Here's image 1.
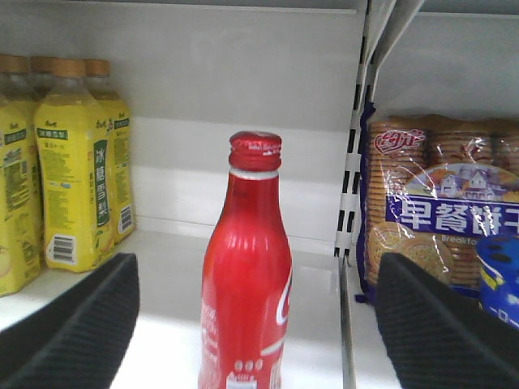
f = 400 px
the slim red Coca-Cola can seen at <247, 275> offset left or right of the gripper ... 0.2 inches left
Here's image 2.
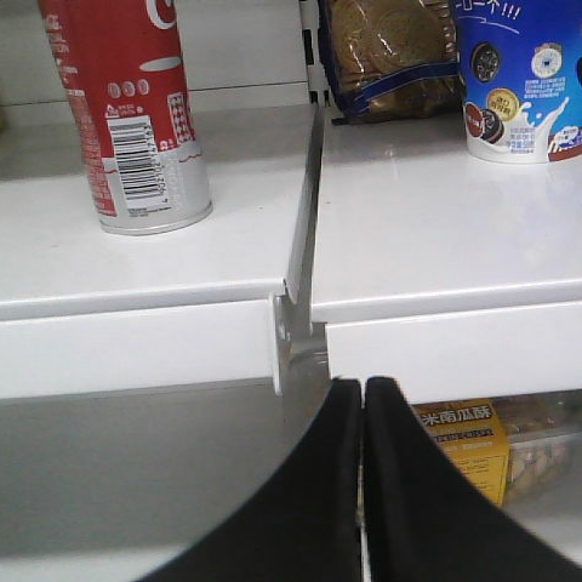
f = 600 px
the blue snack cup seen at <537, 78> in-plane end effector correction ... 3.5 inches right, then 2.1 inches up
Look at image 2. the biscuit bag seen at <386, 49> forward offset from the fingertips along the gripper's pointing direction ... 13.2 inches
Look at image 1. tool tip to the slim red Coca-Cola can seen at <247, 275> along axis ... 3.3 inches
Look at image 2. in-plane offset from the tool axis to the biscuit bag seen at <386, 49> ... 0.9 inches right, then 2.5 inches up
